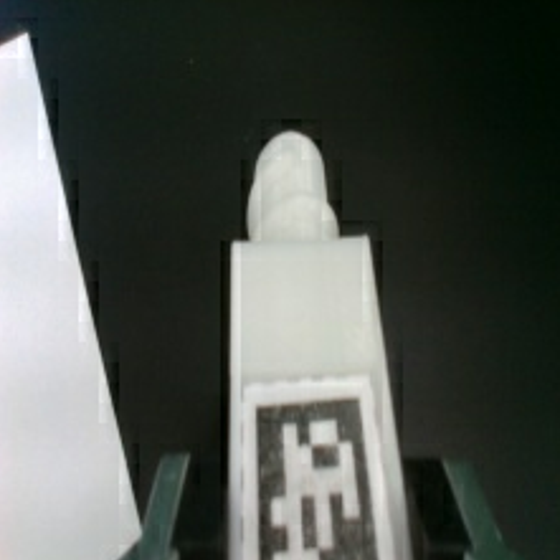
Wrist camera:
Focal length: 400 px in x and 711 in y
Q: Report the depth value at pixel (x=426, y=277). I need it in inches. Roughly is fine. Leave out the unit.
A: 5
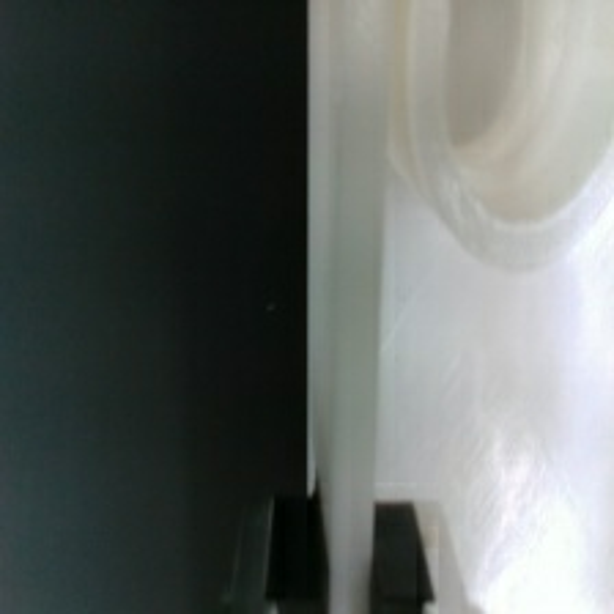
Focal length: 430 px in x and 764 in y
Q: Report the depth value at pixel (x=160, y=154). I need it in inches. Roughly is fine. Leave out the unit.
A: 4
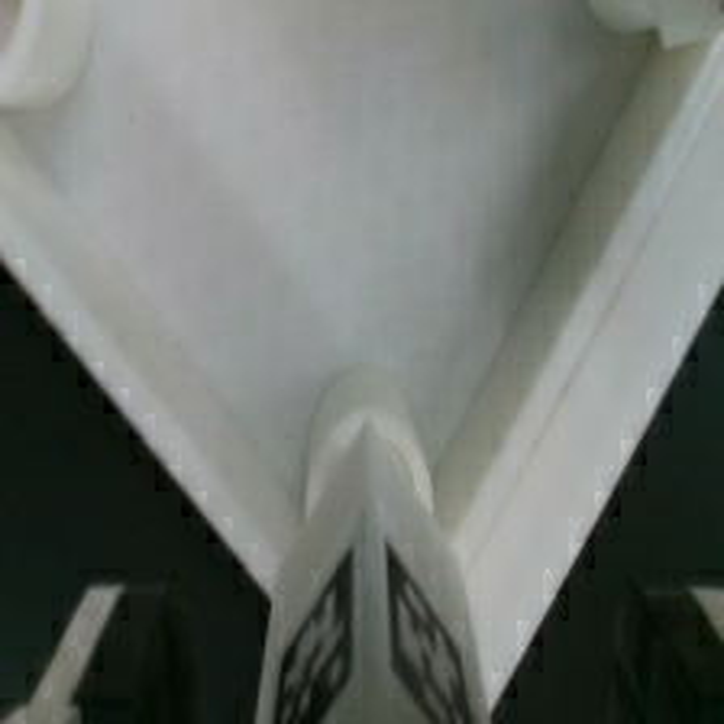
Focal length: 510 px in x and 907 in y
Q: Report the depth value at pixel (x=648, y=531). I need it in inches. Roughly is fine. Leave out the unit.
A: 7
